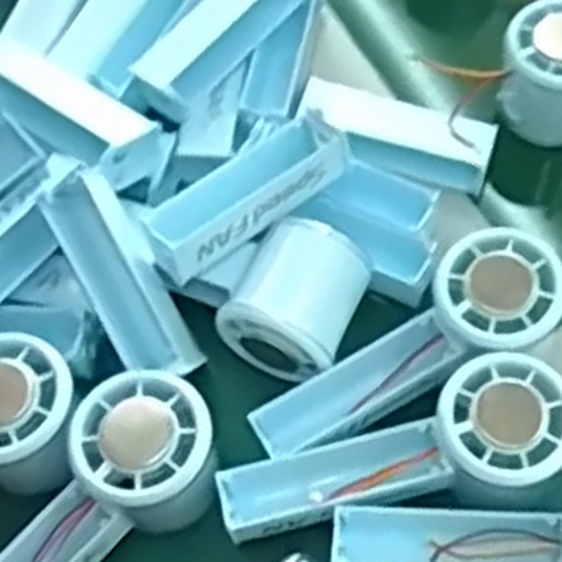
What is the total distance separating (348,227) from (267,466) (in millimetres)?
125

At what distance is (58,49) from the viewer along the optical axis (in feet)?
1.889

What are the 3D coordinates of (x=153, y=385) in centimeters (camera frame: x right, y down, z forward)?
(-5.3, 4.4, 43.8)

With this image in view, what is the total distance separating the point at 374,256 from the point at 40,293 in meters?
0.159

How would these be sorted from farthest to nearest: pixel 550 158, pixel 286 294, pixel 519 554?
pixel 550 158 > pixel 286 294 > pixel 519 554

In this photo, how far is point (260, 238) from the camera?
487 millimetres

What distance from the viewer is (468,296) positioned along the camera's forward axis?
0.445 meters

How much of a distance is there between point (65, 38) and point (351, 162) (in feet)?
0.604

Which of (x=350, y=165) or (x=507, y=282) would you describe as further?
(x=350, y=165)

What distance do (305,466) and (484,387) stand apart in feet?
0.276

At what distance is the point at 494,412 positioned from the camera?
416 mm

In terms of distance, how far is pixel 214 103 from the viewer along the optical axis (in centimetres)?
54.2

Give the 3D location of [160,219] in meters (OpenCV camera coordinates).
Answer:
(-0.053, -0.027, 0.467)

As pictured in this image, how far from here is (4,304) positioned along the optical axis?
0.485 m

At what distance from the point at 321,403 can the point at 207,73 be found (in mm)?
186

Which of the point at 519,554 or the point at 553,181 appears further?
the point at 553,181

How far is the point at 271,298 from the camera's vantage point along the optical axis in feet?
1.525

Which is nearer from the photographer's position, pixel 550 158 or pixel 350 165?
pixel 350 165

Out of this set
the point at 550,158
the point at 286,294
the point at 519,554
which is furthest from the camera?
the point at 550,158

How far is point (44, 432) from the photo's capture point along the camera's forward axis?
433mm

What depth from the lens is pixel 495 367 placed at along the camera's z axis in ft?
1.396

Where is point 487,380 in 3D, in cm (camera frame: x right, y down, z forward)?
(8.7, 4.2, 42.4)

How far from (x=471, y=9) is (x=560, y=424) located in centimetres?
33.3
